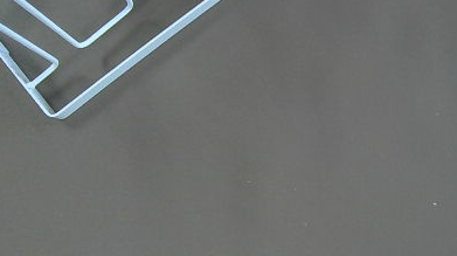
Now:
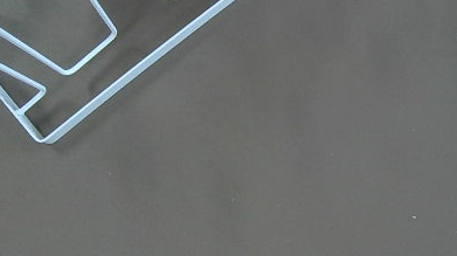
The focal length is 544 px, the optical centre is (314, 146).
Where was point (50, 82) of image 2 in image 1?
[63, 54]
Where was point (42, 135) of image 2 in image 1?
[54, 109]
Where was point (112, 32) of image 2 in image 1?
[128, 3]
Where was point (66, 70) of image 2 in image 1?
[80, 43]
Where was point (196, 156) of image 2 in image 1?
[213, 135]
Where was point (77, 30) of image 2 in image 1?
[92, 2]
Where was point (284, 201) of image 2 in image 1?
[302, 184]
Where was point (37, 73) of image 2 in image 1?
[51, 44]
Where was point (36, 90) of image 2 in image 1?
[48, 63]
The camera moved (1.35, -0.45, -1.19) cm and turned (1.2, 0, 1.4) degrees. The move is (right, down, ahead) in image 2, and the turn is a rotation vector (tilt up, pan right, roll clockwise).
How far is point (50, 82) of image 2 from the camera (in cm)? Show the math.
In image 1: (63, 54)
Lens distortion: small
With the camera's turn undone = (63, 54) rotated by (-1.2, 0, -1.4) degrees = (62, 72)
Disparity in x = 62 - 50 = 12 px
Pixels from centre = 62 - 314 = -252 px
Depth = (focal length × move right - pixels from centre × move ahead) / disparity = (544 × 1.35 - (-252) × (-1.19)) / 12 = (734.4 - 299.88) / 12 = 434.52 / 12 = 36.2 cm
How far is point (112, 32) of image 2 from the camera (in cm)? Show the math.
In image 1: (128, 3)
Lens distortion: small
With the camera's turn undone = (128, 3) rotated by (-1.2, 0, -1.4) degrees = (126, 20)
Disparity in x = 126 - 112 = 14 px
Pixels from centre = 126 - 314 = -188 px
Depth = (focal length × move right - pixels from centre × move ahead) / disparity = (544 × 1.35 - (-188) × (-1.19)) / 14 = (734.4 - 223.72) / 14 = 510.68 / 14 = 36.5 cm
